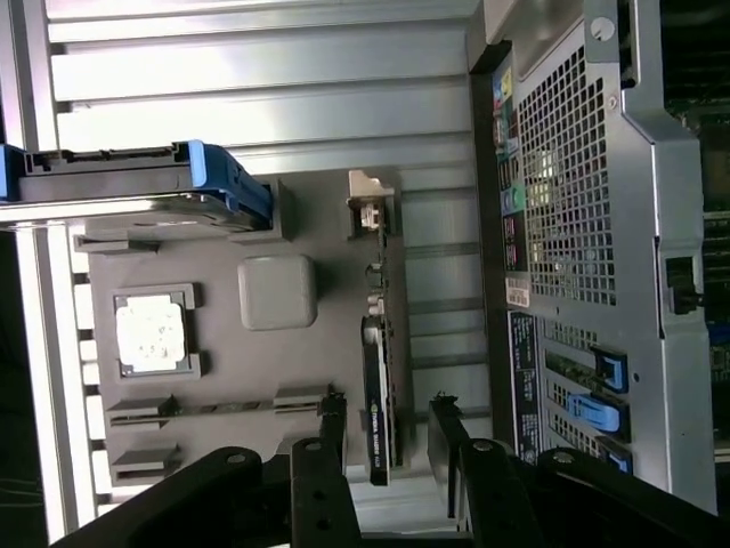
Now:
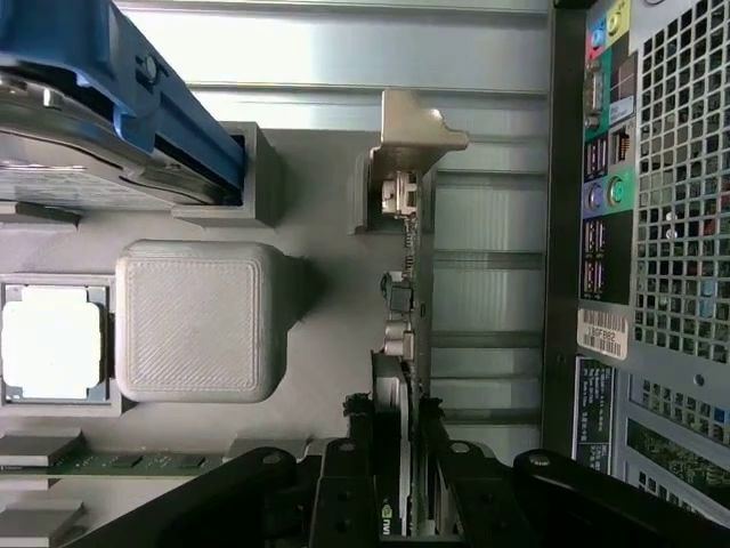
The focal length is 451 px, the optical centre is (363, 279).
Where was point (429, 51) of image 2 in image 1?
[388, 109]
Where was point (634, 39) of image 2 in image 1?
[514, 101]
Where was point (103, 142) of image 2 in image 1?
[214, 210]
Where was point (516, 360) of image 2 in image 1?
[468, 318]
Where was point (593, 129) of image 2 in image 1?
[501, 156]
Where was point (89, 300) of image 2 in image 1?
[172, 302]
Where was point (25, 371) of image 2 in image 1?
[135, 353]
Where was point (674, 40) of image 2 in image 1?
[534, 103]
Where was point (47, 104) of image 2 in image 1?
[202, 201]
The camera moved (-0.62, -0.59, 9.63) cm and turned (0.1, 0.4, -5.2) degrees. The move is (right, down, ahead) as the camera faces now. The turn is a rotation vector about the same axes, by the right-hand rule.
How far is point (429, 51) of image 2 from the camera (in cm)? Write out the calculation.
Match in image 1: (388, 109)
Lens distortion: small
Corrected for the turn = (388, 109) rotated by (-0.1, -0.4, 5.2) degrees = (400, 113)
Parallax in y = 113 - 51 = 62 px
Pixels from centre = 113 - 279 = -166 px
Depth = (focal length * move down - pixels from centre * move ahead) / parallax = (451 * (-0.59) - (-166) * 9.63) / 62 = (-266.09 - (-1598.58)) / 62 = 1332.49 / 62 = 21.5 cm
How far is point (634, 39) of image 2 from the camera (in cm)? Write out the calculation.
Match in image 1: (514, 101)
Lens distortion: small
Corrected for the turn = (514, 101) rotated by (-0.1, -0.4, 5.2) degrees = (526, 117)
Parallax in x = 526 - 634 = -108 px
Pixels from centre = 526 - 363 = 163 px
Depth = (focal length * move right - pixels from centre * move ahead) / parallax = (451 * (-0.62) - 163 * 9.63) / (-108) = (-279.62 - 1569.69) / (-108) = -1849.31 / (-108) = 17.1 cm
